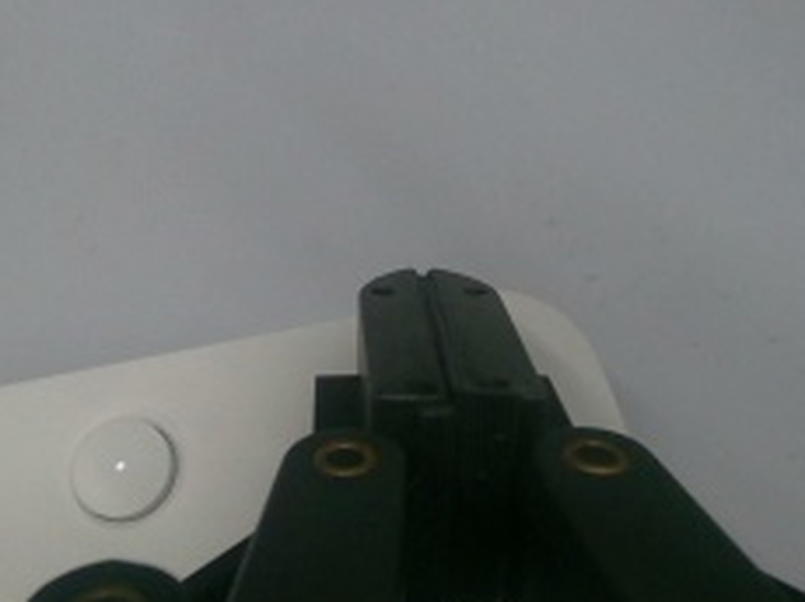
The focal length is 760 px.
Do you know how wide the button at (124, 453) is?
Looks like 1.4 centimeters.

